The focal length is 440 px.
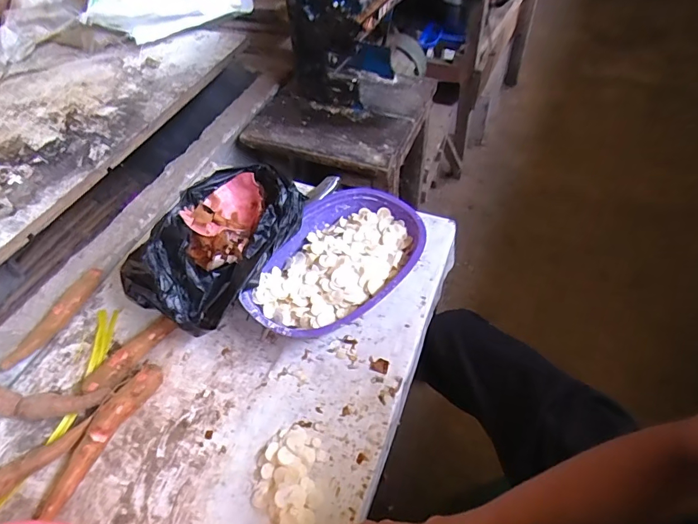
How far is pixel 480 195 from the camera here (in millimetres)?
1691

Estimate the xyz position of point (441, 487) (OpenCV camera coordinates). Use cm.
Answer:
(21.9, 53.7, 104.5)

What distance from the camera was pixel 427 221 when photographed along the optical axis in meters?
0.79

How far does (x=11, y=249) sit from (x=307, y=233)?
0.56 m

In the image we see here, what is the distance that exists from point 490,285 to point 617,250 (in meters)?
0.52

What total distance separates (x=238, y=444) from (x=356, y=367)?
0.611 feet

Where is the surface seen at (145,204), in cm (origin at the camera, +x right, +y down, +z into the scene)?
(-41.0, -11.5, 86.5)

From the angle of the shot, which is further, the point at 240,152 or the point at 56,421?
the point at 240,152

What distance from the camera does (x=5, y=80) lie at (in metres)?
1.16

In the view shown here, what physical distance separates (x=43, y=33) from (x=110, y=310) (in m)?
1.03

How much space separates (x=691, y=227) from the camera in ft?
5.34

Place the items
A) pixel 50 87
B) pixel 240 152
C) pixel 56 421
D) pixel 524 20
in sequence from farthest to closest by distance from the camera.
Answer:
pixel 524 20 > pixel 50 87 > pixel 240 152 > pixel 56 421

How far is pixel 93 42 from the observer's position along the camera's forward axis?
120.2cm

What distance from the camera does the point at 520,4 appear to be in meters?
1.46

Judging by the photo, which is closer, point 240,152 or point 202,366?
point 202,366

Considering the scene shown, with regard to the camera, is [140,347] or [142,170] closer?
[140,347]

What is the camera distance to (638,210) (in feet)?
5.39

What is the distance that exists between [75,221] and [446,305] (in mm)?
1422

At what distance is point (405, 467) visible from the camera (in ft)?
3.53

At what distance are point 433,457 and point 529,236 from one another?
909 mm

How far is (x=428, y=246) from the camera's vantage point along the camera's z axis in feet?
2.46

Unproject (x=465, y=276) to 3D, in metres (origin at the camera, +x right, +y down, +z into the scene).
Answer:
(0.389, 0.048, 1.475)

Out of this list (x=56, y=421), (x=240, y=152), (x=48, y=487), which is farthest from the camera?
(x=240, y=152)
